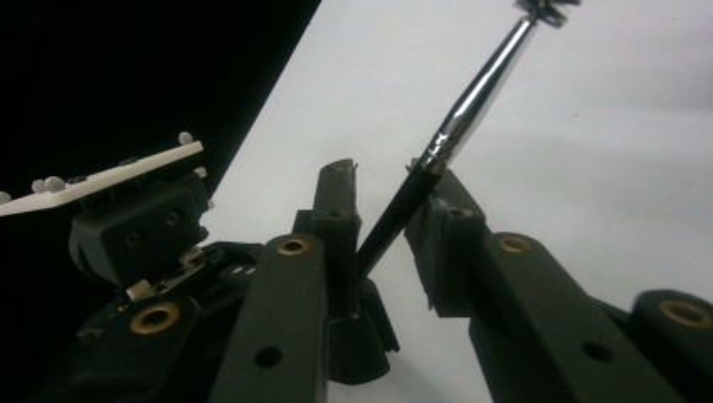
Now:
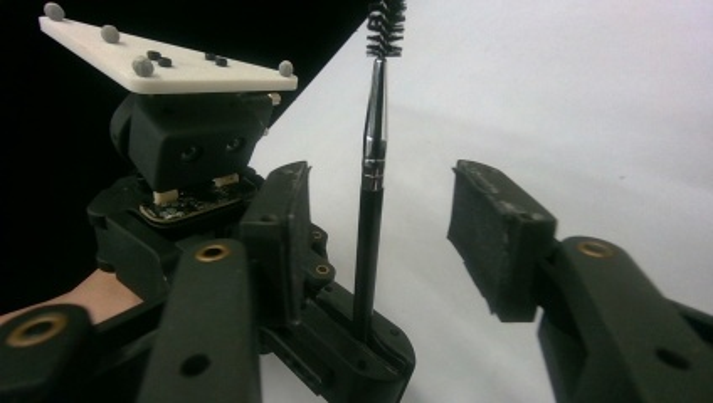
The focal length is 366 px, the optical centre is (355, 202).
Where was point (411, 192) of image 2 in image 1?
[386, 171]
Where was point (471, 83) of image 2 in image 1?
[425, 52]
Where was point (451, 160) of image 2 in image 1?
[418, 132]
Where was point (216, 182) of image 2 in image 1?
moved
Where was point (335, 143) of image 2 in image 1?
[309, 139]
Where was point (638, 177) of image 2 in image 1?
[590, 111]
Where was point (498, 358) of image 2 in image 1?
hidden
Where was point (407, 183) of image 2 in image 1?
[382, 164]
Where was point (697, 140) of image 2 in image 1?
[638, 63]
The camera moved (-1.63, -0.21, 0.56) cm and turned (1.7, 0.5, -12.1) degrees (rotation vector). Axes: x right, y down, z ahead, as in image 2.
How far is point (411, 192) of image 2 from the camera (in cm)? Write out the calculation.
Match in image 1: (386, 171)
Lens distortion: small
Corrected for the turn = (386, 171) rotated by (-1.7, -0.5, 12.1) degrees = (387, 189)
Disparity in x = 387 - 411 = -24 px
Pixels from centre = 387 - 355 = 32 px
Depth = (focal length × move right - pixels from centre × move ahead) / disparity = (366 × (-1.63) - 32 × 0.56) / (-24) = (-596.58 - 17.92) / (-24) = -614.5 / (-24) = 25.6 cm
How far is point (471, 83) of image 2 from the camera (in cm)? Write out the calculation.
Match in image 1: (425, 52)
Lens distortion: small
Corrected for the turn = (425, 52) rotated by (-1.7, -0.5, 12.1) degrees = (449, 82)
Disparity in x = 449 - 471 = -22 px
Pixels from centre = 449 - 355 = 94 px
Depth = (focal length × move right - pixels from centre × move ahead) / disparity = (366 × (-1.63) - 94 × 0.56) / (-22) = (-596.58 - 52.64) / (-22) = -649.22 / (-22) = 29.5 cm
